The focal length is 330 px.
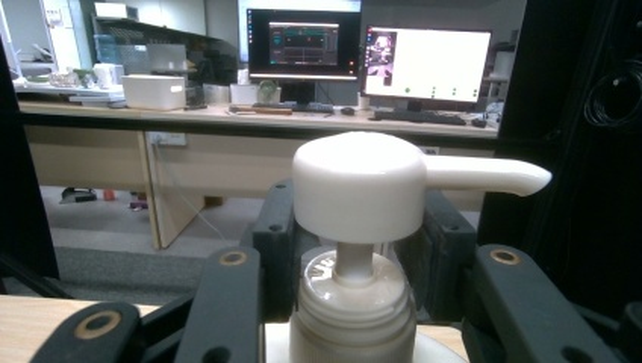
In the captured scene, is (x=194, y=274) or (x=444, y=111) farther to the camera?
(x=444, y=111)

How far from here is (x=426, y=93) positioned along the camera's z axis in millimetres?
1729

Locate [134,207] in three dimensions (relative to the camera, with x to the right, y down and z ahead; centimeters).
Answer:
(-124.2, 17.6, 218.3)

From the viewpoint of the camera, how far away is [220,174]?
63.50 inches

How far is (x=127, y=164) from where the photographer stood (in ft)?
5.28

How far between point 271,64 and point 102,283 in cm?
136.5

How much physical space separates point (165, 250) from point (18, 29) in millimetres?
4436

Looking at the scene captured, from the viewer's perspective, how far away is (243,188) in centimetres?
163.6

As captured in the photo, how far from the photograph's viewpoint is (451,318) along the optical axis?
77 millimetres

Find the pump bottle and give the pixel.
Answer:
(364,250)

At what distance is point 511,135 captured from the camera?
110.3 cm

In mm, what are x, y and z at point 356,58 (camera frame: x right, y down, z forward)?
(198, -676, 1798)

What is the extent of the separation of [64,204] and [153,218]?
984 mm

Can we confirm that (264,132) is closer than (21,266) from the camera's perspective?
Yes

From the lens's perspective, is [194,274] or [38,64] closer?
[194,274]

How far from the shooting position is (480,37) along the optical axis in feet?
5.30

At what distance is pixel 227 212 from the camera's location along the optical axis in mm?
2195

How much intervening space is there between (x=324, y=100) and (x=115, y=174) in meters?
1.21
